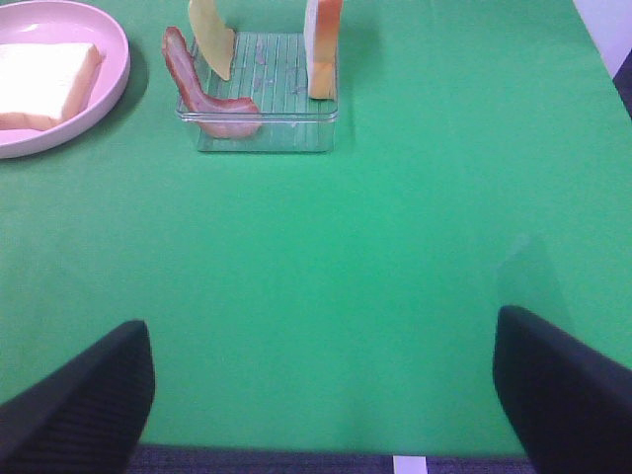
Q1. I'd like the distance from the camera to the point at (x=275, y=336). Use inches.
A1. 13.5 in

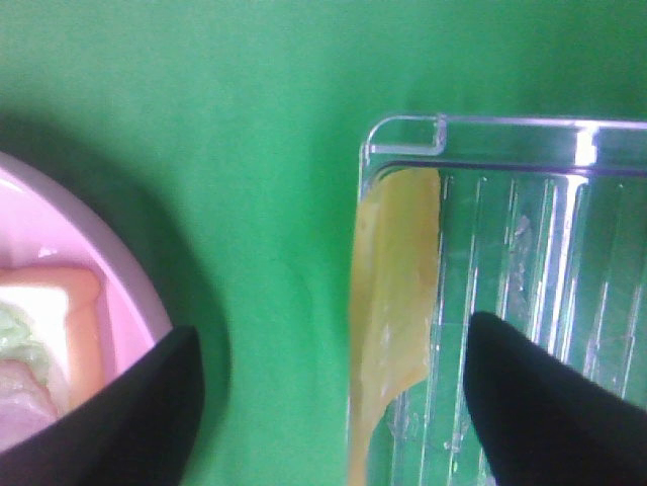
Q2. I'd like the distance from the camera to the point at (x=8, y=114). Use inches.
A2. 7.9 in

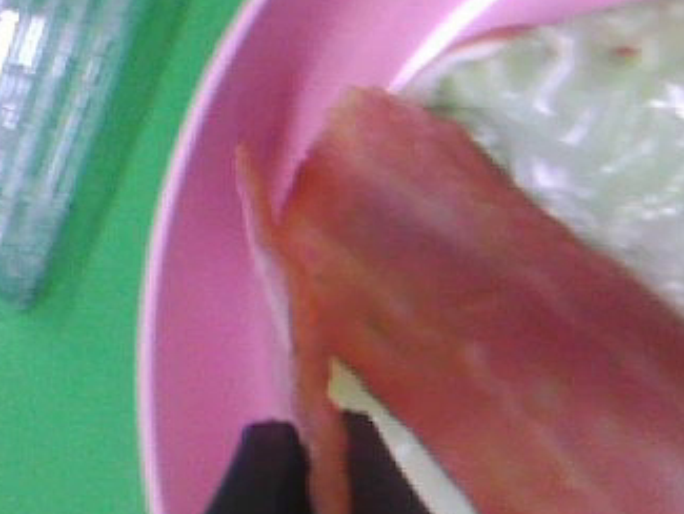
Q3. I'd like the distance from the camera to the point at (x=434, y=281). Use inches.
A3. 6.8 in

